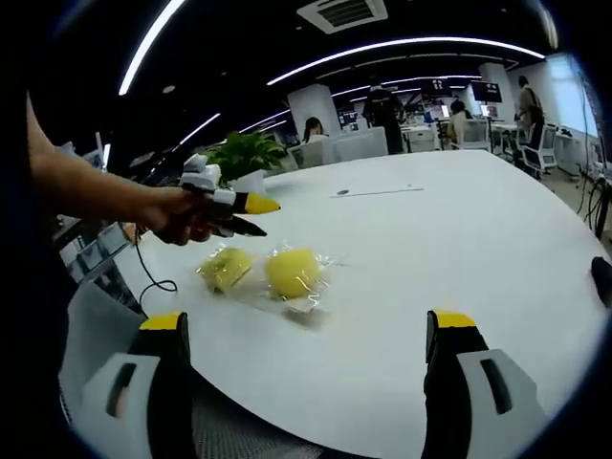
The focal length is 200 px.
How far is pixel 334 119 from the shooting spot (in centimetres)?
467.2

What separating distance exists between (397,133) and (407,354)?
2.804 metres

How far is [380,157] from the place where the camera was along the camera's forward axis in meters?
1.031

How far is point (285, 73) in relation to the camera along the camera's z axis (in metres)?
3.148

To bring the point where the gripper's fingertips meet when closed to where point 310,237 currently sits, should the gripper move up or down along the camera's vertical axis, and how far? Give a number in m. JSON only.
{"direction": "up", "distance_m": 0.032}

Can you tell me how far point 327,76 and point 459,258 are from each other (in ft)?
17.052

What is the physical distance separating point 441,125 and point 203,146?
236.38 inches

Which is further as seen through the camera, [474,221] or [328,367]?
[474,221]

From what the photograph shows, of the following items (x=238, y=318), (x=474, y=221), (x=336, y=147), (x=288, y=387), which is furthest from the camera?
(x=336, y=147)

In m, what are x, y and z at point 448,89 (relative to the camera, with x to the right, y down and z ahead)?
(2.123, -2.085, 1.951)

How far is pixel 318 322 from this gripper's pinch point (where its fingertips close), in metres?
0.117

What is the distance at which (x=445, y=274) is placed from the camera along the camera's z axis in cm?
22.1

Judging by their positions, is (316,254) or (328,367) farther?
(316,254)

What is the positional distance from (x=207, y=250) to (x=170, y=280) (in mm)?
148

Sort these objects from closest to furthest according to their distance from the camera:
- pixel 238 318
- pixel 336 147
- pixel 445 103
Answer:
1. pixel 238 318
2. pixel 336 147
3. pixel 445 103

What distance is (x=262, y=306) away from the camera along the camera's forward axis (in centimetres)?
27.8

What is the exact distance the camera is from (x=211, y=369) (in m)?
0.185

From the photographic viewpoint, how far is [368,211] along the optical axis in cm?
46.5

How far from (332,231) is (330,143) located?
104.9 cm

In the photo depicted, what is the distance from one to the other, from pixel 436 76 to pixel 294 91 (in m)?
3.783

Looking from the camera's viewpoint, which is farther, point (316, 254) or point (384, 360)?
point (316, 254)

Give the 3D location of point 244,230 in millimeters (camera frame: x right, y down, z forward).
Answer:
(-109, 7, 333)

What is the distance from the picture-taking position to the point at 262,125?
203.19 inches

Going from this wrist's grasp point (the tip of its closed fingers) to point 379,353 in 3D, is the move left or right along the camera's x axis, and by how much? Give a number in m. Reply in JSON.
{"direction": "right", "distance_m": 0.061}

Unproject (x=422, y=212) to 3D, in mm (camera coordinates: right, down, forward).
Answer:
(245, -30, 382)

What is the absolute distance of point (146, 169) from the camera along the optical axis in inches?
164.14

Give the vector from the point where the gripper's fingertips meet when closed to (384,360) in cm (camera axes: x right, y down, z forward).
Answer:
(6.4, 7.6, 2.7)
